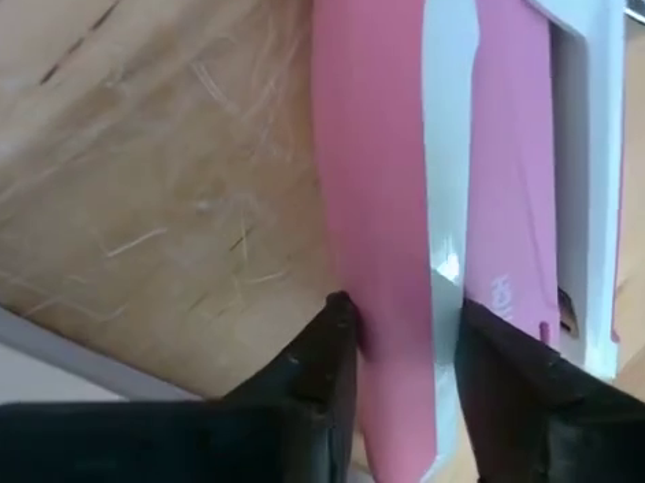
* **offset from gripper axis to the pink stapler at (469, 77) (centimeters):** 1 to the right; 6 up
